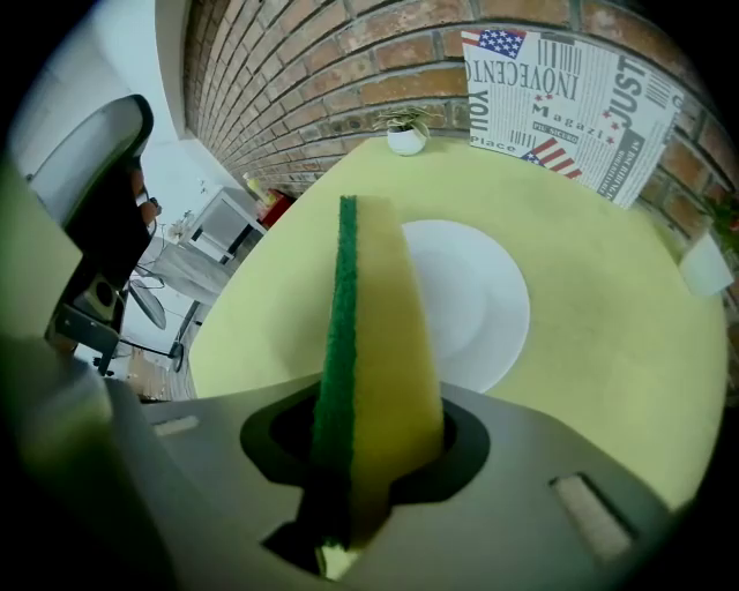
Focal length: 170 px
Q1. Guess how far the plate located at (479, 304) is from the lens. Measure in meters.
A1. 0.117 m.

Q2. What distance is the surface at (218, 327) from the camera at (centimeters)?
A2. 21.7 cm.

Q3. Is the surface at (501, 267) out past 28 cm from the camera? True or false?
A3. False.

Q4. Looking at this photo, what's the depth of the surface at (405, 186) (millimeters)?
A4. 207 mm.

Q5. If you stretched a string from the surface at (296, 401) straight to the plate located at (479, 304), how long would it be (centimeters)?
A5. 13.0 cm.

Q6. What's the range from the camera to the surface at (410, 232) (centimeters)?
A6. 15.9 cm.

